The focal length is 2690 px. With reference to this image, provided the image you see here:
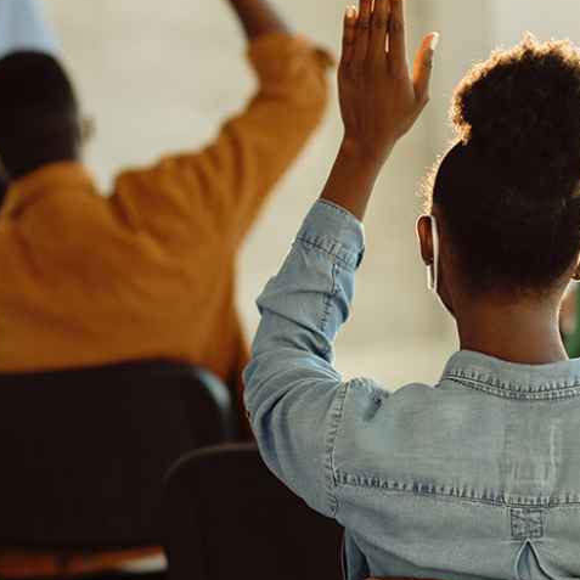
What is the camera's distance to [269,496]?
2760 millimetres

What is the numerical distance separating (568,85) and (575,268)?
15 cm

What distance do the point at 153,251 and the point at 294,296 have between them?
1.63m

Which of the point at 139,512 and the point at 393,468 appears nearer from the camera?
the point at 393,468

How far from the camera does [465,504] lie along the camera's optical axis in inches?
75.1

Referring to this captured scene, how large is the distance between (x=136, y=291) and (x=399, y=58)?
167 cm

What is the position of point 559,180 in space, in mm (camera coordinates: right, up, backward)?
(199, 81, -1984)

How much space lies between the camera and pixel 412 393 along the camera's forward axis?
1978 millimetres

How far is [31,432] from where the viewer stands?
12.0 feet

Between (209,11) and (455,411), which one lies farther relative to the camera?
(209,11)

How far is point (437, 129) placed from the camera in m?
8.18

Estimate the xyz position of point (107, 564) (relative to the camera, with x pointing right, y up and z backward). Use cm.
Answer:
(-27, -40, -395)

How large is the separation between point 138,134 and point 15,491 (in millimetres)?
4122

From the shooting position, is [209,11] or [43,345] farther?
[209,11]

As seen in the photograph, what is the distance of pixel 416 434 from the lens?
1.93 metres

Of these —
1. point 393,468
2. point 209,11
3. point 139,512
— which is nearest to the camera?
point 393,468

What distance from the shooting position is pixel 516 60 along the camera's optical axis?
2042 mm

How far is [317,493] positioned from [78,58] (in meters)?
5.74

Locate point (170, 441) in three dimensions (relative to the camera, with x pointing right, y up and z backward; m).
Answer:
(-0.16, -0.21, -3.67)

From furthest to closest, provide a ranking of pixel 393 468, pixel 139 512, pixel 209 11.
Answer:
pixel 209 11 > pixel 139 512 > pixel 393 468

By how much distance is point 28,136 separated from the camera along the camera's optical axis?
4.05 m

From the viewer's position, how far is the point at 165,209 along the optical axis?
380cm

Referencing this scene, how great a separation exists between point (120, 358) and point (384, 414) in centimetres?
192
